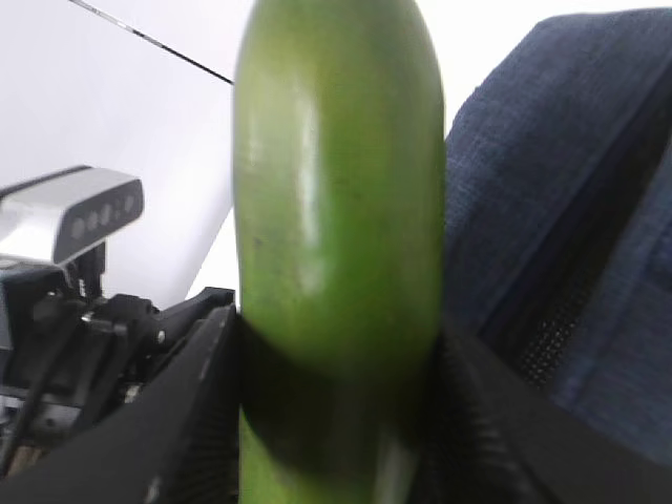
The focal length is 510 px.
In my own camera frame, to point at the cucumber at (x=336, y=188) I have to go up.
